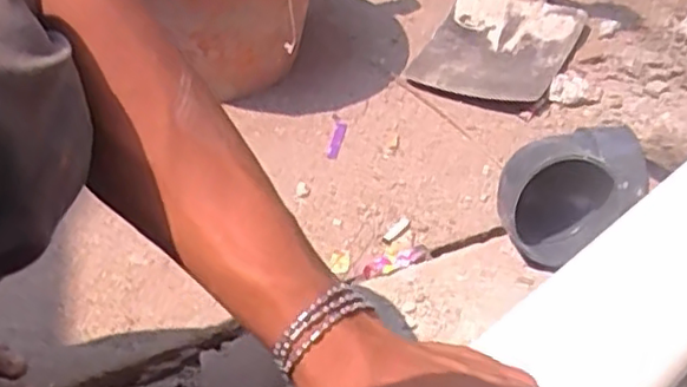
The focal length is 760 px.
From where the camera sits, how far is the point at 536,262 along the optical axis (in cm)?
64.2

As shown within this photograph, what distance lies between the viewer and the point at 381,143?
31.29 inches

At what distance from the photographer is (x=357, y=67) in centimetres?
89.2

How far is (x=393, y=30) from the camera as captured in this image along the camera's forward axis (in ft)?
3.155

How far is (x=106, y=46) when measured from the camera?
0.340 meters

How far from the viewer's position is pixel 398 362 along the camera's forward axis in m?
0.332

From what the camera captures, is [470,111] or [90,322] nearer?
[90,322]

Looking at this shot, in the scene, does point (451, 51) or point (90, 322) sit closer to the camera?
point (90, 322)

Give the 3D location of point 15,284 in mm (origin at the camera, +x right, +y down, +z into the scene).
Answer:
(-279, 78, 655)

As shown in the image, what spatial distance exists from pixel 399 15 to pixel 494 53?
152mm

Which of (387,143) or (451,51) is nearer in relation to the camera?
(387,143)

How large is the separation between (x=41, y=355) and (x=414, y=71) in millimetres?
482

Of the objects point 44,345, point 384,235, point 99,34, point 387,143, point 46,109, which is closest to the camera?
point 46,109

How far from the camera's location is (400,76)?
2.812ft

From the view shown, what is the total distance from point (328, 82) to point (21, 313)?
403mm

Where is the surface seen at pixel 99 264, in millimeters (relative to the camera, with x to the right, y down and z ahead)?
(-219, 64, 688)

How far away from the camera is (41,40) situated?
1.012 feet

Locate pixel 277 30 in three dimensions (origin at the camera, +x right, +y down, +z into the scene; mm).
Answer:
(-64, -159, 737)

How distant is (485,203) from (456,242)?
6.3 cm

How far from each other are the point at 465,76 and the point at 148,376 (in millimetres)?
478

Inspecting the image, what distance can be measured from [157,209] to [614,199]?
41.6 centimetres

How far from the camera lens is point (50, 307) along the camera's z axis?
0.644 meters

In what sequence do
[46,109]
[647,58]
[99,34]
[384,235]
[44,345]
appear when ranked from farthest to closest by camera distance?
1. [647,58]
2. [384,235]
3. [44,345]
4. [99,34]
5. [46,109]
